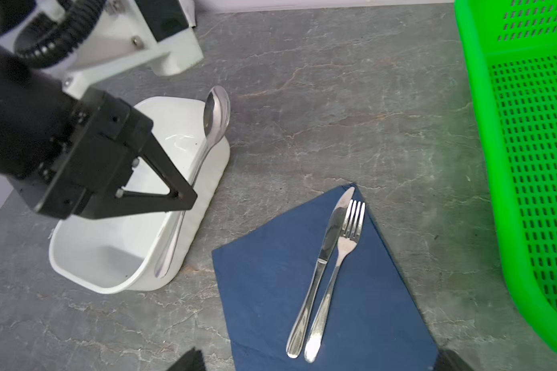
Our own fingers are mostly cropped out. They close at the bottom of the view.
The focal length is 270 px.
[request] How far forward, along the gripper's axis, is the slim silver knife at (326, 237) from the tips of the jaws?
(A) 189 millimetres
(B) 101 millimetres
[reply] A
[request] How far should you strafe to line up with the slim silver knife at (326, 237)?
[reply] Right: 12 millimetres
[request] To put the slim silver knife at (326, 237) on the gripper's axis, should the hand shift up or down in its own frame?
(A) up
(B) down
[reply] B
